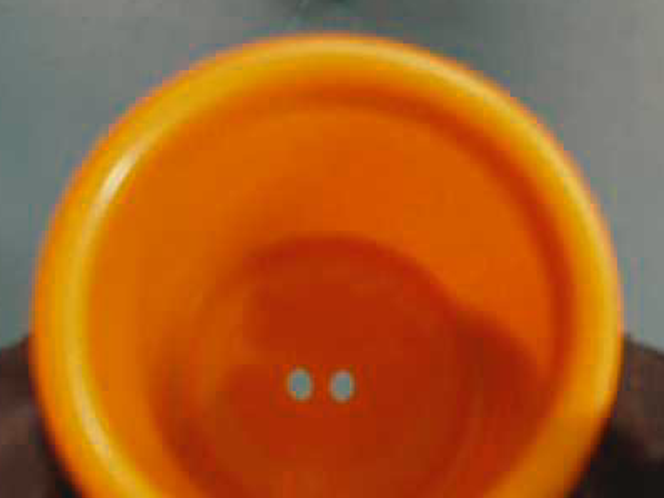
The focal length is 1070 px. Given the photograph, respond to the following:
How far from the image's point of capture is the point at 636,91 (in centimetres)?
32.9

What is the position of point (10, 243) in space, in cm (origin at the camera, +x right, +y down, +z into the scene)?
(-9.1, -0.2, 29.8)

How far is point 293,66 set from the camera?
4.43 inches

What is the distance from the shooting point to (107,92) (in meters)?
0.316

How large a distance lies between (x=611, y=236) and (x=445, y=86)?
211 millimetres

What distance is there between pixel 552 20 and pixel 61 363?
10.52 inches

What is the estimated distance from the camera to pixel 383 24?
1.083 ft

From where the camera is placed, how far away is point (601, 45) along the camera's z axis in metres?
0.333

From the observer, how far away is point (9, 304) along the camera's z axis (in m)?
0.292

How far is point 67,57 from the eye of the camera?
319mm

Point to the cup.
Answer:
(323,318)

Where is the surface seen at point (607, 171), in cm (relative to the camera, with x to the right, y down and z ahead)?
(8.2, -2.3, 31.9)

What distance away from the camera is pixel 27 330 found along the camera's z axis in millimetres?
290

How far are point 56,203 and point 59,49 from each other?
5.0cm
